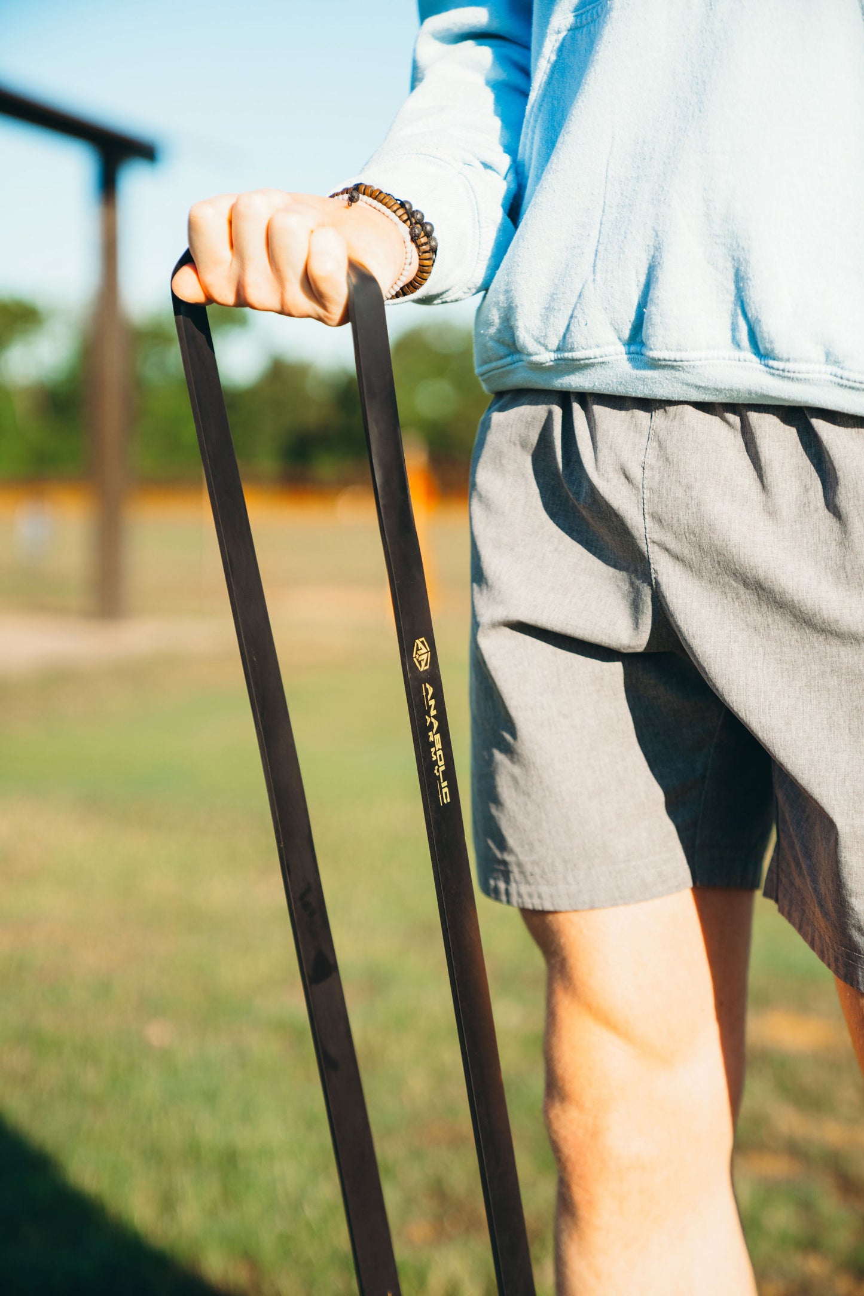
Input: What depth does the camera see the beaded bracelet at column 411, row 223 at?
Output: Around 34.7 inches
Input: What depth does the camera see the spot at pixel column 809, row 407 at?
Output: Around 32.5 inches
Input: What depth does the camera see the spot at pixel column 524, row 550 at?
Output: Around 35.7 inches
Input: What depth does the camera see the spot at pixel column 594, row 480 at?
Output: Around 34.1 inches
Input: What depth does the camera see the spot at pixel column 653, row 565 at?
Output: Around 33.7 inches
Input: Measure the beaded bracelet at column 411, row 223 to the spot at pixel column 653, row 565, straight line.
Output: Around 8.4 inches
